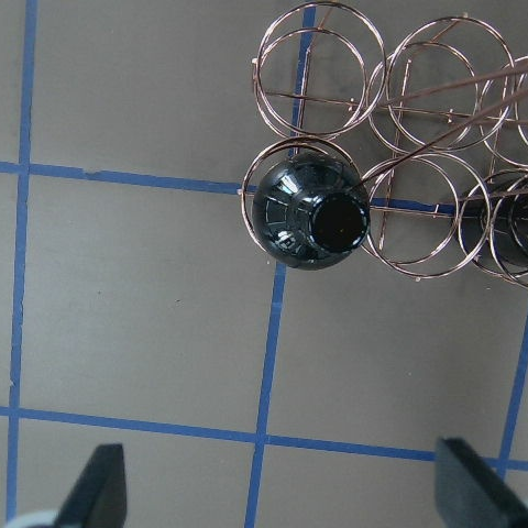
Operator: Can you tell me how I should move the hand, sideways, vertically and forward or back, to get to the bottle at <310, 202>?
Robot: It's 1 inch right, 3 inches up and 3 inches forward.
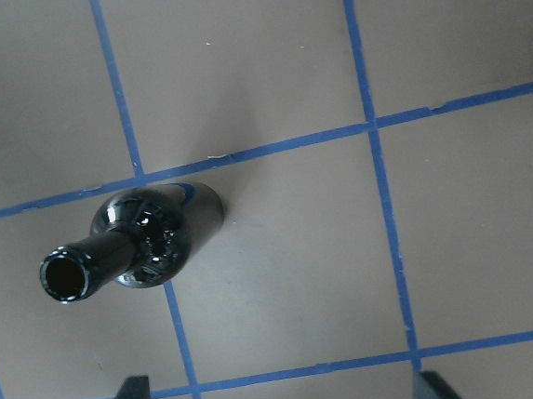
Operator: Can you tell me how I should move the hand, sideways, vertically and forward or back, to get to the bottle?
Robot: It's 3 inches left, 2 inches up and 5 inches forward.
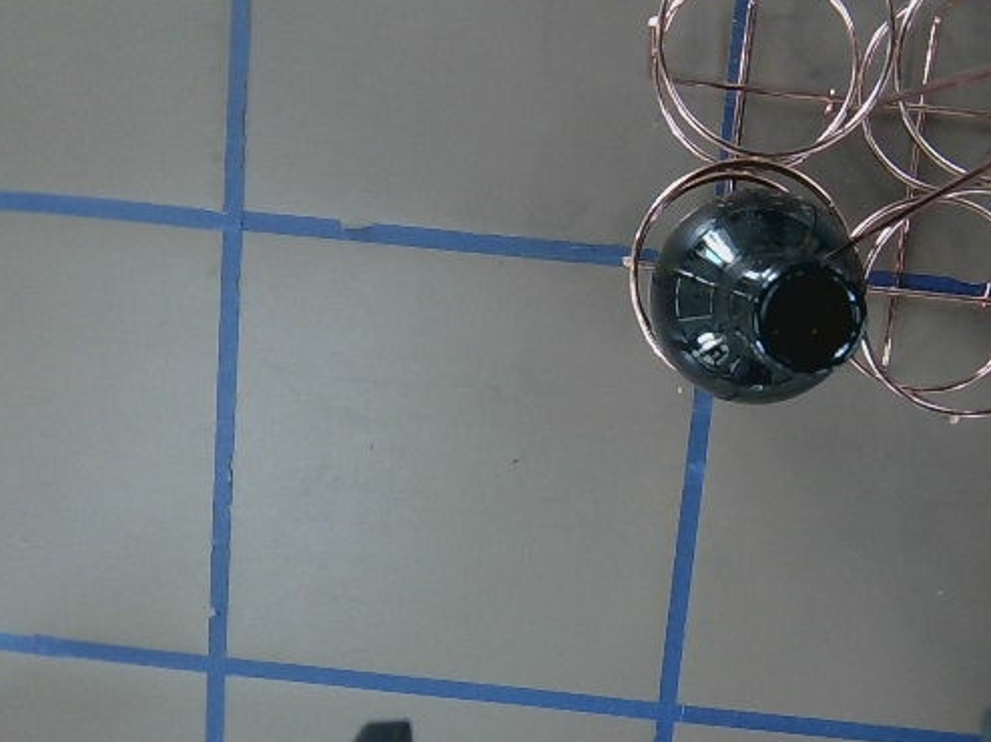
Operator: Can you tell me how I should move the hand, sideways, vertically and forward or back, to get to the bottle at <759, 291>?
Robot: It's 1 inch right, 3 inches up and 2 inches forward.
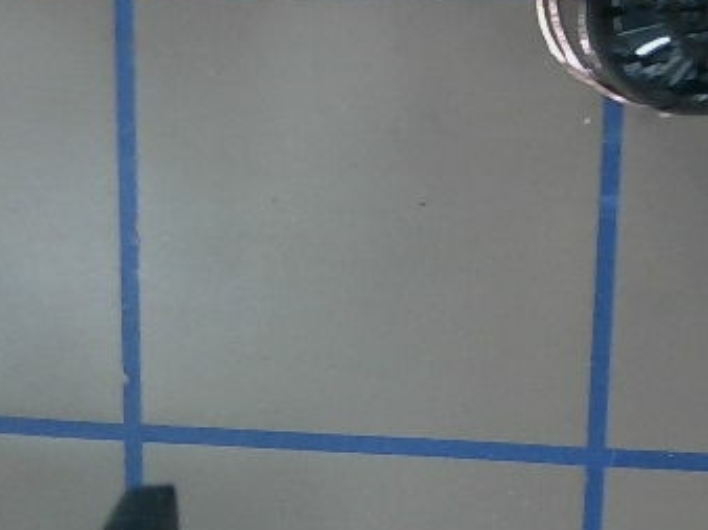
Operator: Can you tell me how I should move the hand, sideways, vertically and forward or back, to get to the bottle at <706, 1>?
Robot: It's 3 inches right, 3 inches up and 4 inches forward.
